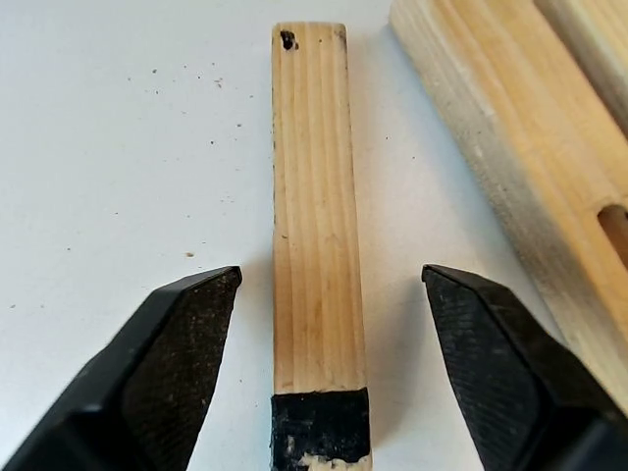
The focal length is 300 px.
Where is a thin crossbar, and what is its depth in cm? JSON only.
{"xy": [314, 246], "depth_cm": 9.3}
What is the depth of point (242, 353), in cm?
10.0
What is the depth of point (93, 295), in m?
0.099
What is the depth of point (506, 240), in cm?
10.9
